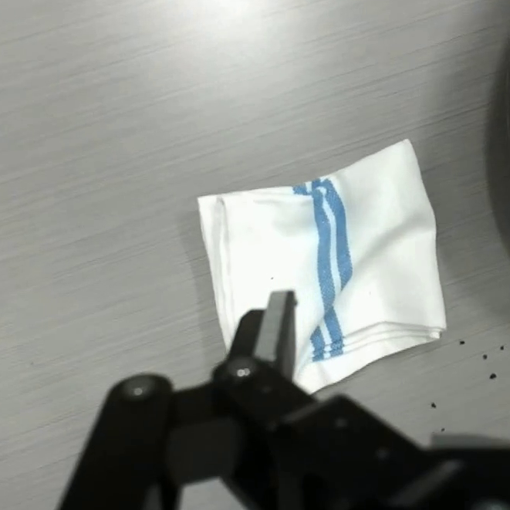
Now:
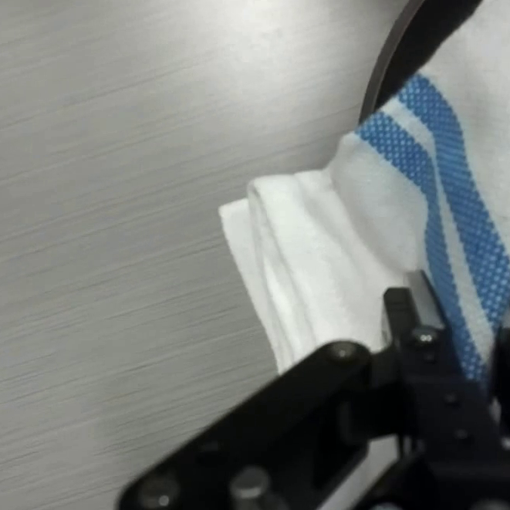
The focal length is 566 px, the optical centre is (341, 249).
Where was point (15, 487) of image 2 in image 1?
[198, 356]
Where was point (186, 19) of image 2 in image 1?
out of view
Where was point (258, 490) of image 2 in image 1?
on the gripper
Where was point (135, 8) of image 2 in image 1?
out of view
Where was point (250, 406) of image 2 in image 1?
on the gripper
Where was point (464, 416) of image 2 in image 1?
on the gripper
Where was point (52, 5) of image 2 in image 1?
out of view
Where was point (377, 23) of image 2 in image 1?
out of view
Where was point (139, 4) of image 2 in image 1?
out of view
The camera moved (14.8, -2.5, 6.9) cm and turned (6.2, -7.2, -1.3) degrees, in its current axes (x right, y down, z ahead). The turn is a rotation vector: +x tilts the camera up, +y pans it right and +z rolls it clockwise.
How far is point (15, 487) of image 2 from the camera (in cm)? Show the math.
Match in image 1: (198, 356)
Lens distortion: small
Corrected for the turn = (198, 356) rotated by (-6.2, 7.2, 1.3) degrees = (266, 415)
Shift in x = 266 − 15 = 251 px
Pixels from centre = 266 − 341 = -75 px
Depth = (focal length × move right − pixels from centre × move ahead) ÷ shift = (566 × 14.8 − (-75) × 6.9) ÷ 251 = (8376.8 − (-517.5)) ÷ 251 = 8894.3 ÷ 251 = 35.4 cm
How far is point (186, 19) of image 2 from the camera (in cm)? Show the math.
Match in image 1: out of view, so can't triangulate
Depth ≈ 34.4 cm
